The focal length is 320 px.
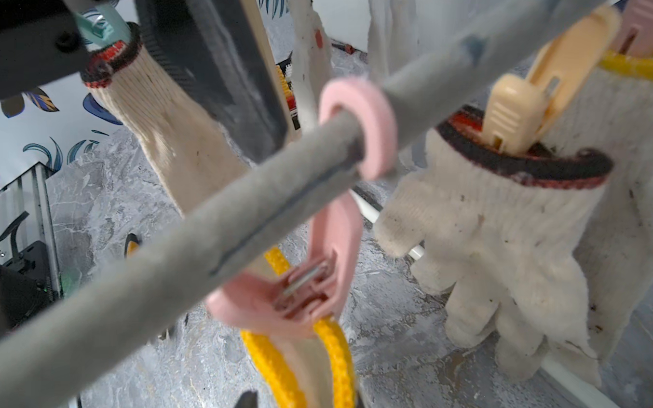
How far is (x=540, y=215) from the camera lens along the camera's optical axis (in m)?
0.13

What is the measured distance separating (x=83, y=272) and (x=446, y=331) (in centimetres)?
47.1

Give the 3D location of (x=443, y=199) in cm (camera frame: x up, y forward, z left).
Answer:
(0.1, 16.2, -5.6)

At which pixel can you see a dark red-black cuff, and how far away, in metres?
(526,168), 0.122 metres

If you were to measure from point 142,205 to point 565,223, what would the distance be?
508mm

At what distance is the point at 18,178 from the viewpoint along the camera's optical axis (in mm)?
581

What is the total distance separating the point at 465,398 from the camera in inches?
10.68

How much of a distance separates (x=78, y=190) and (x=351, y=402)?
624 mm

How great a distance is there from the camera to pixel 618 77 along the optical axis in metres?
0.14

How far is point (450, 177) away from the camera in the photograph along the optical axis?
149 mm

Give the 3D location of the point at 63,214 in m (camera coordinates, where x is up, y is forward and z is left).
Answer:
(-0.016, 0.504, 0.437)

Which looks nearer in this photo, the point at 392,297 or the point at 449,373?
the point at 449,373

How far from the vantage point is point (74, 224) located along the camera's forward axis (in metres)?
0.48

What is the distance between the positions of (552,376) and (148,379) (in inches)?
15.07

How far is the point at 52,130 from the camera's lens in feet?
1.91

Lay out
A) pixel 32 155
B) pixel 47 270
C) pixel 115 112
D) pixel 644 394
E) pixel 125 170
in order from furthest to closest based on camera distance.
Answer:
pixel 32 155, pixel 125 170, pixel 47 270, pixel 644 394, pixel 115 112

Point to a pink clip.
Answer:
(293, 288)

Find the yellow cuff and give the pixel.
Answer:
[320, 394]

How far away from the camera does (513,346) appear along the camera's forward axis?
28.0cm

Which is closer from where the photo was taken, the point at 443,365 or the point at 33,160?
the point at 443,365
